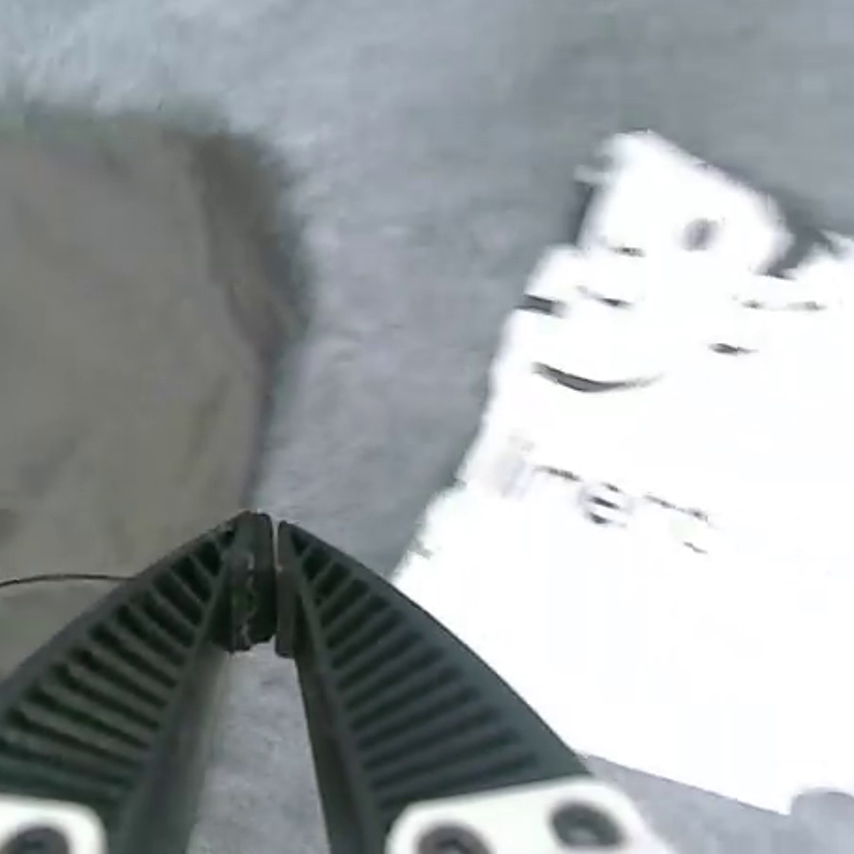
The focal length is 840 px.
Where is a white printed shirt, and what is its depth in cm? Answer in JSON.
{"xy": [693, 517], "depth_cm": 24.7}
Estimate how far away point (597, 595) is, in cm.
24.5
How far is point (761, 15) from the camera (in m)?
0.243
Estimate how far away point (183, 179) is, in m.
0.241
